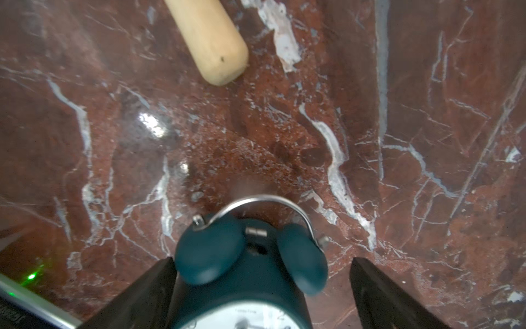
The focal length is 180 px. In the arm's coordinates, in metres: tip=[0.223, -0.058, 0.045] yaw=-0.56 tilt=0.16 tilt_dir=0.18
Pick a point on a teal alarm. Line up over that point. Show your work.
Teal alarm: pixel (249, 267)
Where the gripper would land: (261, 268)
Offset right in the picture ≈ -0.006 m
Offset up in the picture ≈ 0.004 m
Picture right, in the arm's axes = (cos(yaw), sin(yaw)) = (cos(-0.56), sin(-0.56)) = (0.847, -0.531)
Picture up, in the arm's axes = (-sin(yaw), cos(yaw)) = (0.531, 0.847)
Move = offset right × picture right + offset up × picture up = -0.006 × (0.847, -0.531) + 0.004 × (0.531, 0.847) = (-0.003, 0.007) m
Target = tip + move = (0.223, -0.058) + (-0.003, 0.007) = (0.220, -0.051) m
Length of the move = √((-0.003)² + 0.007²) = 0.008 m
Lined up to begin with (within 0.02 m)? 0.008 < 0.02, so yes
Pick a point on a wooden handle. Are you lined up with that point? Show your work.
Wooden handle: pixel (214, 41)
Where the gripper would land: (261, 268)
Offset right in the picture ≈ -0.017 m
Offset up in the picture ≈ 0.097 m
Picture right, in the arm's axes = (cos(yaw), sin(yaw)) = (cos(-0.56), sin(-0.56)) = (0.847, -0.531)
Picture up, in the arm's axes = (-sin(yaw), cos(yaw)) = (0.531, 0.847)
Move = offset right × picture right + offset up × picture up = -0.017 × (0.847, -0.531) + 0.097 × (0.531, 0.847) = (0.037, 0.091) m
Target = tip + move = (0.223, -0.058) + (0.037, 0.091) = (0.260, 0.033) m
Length of the move = √(0.037² + 0.091²) = 0.098 m
Lined up (within 0.02 m)? 0.098 ≥ 0.02, so no
